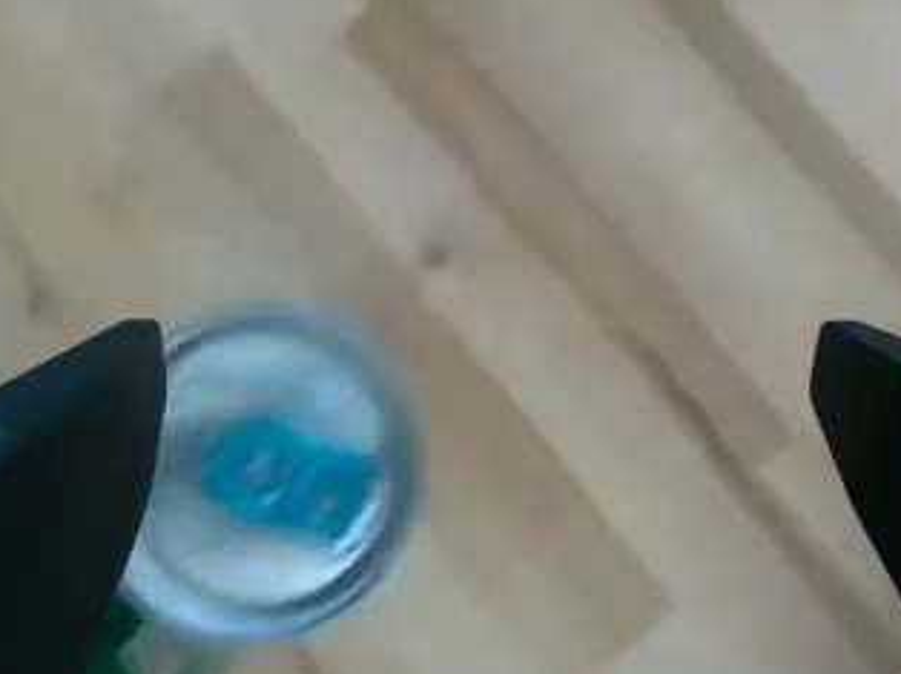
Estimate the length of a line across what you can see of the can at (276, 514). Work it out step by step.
Physical span ≈ 9.9 cm
Edge pixels: (252, 642), (315, 309)
Apparent span = sqrt((315 - 252)^2 + (642 - 309)^2) = 339 px
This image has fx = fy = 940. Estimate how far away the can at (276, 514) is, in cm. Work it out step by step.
Depth = focal length * physical span / apparent span = 940 * 9.9 / 339 = 27.5 cm
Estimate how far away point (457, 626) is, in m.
0.276
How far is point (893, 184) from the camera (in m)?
0.293
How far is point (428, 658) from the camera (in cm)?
27.5
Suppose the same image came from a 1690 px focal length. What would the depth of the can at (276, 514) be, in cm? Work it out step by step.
Depth = focal length * physical span / apparent span = 1690 * 9.9 / 339 = 49.4 cm
